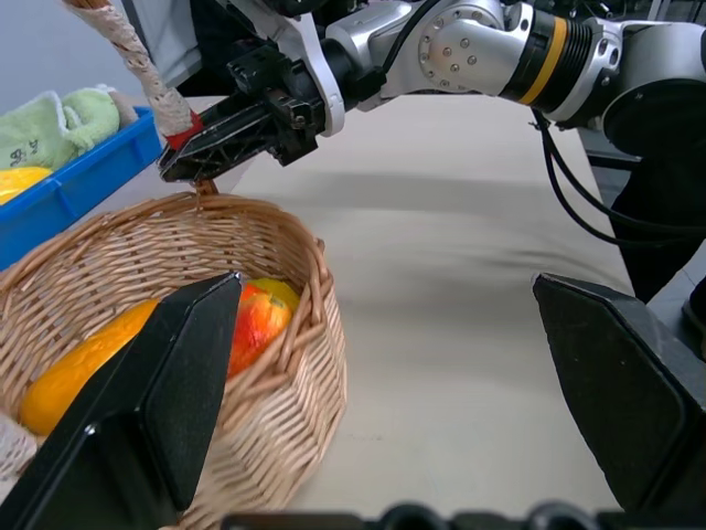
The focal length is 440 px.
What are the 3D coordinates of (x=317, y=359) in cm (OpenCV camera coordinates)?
(-1.8, 4.7, 22.2)

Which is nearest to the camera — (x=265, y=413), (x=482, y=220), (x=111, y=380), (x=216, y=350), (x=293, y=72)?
(x=111, y=380)

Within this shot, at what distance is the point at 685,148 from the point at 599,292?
26.7 centimetres

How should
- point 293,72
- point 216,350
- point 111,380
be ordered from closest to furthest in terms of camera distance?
point 111,380
point 216,350
point 293,72

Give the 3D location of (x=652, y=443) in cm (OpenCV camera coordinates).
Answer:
(4.5, 2.7, 6.5)

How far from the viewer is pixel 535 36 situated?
0.836 ft

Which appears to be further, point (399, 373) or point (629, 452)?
point (399, 373)

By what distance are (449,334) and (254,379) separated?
0.169 metres

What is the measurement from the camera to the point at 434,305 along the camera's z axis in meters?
0.333

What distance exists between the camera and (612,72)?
0.261 m

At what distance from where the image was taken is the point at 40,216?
1.451 feet

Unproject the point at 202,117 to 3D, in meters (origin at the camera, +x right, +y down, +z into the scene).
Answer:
(-0.091, -0.091, 0.262)

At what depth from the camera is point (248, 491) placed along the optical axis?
0.213m

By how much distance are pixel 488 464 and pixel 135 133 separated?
539mm

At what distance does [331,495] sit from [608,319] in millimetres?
206

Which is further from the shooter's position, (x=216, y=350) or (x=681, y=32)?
(x=681, y=32)

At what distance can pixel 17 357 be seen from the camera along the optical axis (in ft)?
0.842

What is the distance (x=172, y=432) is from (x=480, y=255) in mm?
334

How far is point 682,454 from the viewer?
60 mm

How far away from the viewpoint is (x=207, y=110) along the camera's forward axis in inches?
10.50

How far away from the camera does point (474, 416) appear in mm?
261

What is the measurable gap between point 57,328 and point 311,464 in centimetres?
18.9
